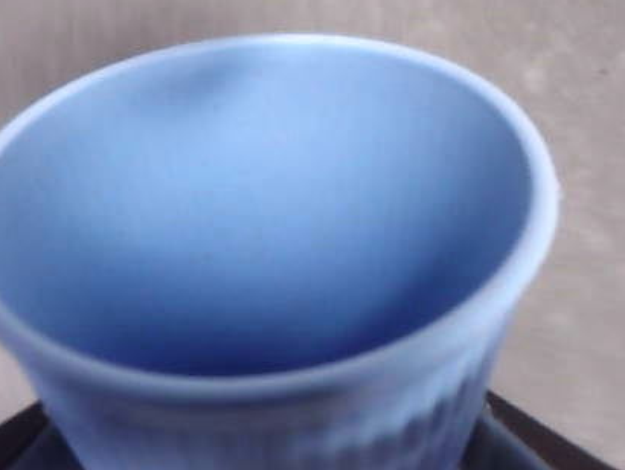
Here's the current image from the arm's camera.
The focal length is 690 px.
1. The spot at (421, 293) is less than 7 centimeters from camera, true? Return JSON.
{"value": false}
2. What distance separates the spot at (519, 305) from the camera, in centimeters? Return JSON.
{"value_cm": 32}
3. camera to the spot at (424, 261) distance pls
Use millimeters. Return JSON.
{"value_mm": 121}
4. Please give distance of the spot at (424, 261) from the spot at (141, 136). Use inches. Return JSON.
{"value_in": 2}
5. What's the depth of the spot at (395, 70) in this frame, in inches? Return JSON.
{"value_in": 4}
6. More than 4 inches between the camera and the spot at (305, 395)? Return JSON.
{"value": false}
